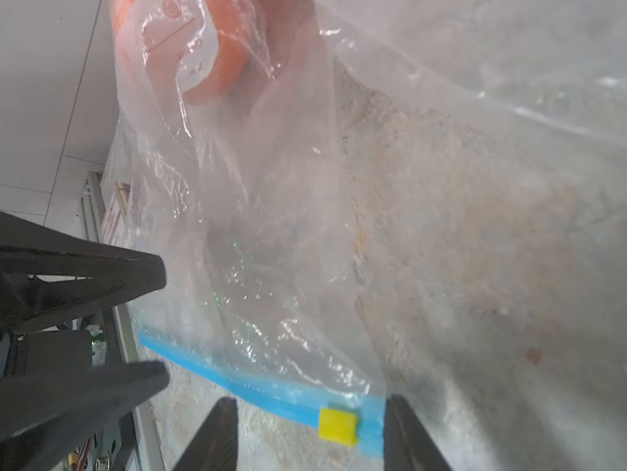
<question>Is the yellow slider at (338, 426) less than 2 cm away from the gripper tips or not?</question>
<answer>Nope.</answer>
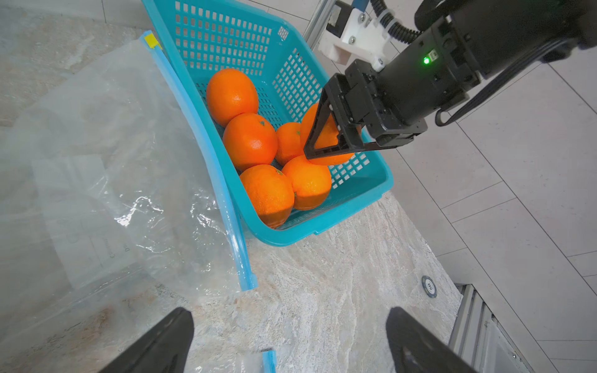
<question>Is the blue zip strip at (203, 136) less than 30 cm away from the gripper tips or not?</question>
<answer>Yep.</answer>
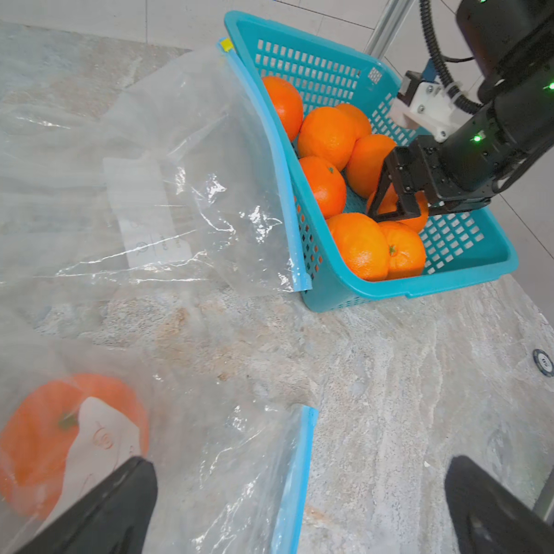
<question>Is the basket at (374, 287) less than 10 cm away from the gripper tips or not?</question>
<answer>Nope.</answer>
